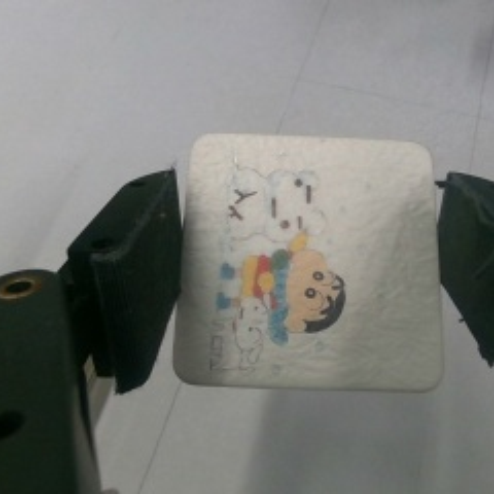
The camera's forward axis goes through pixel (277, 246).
Input: If the camera's axes are x right, y down, z forward, what are the coordinates of the tile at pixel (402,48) relative to the camera, in m?
Output: 0.067, -0.106, 0.237
